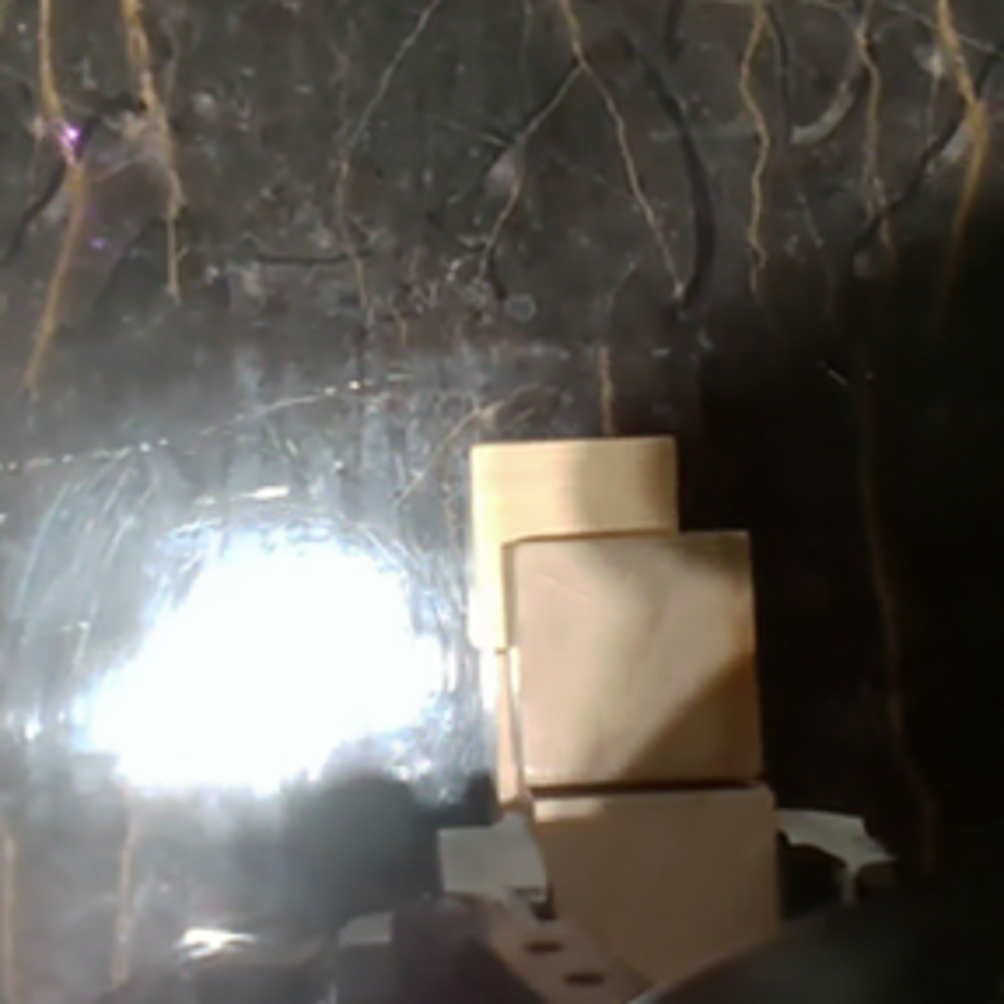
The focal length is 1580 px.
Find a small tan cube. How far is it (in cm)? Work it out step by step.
Location: (634, 704)
Endpoints: (621, 536), (634, 784)
Apparent size = √((634 - 621)² + (784 - 536)²) = 248 px
Real size ≈ 3.0 cm
Depth = focal length · real size / apparent size = 1580 · 3.0 / 248 = 19.1 cm
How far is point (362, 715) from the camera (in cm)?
25.6
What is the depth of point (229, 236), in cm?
26.1
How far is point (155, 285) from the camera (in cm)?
26.1
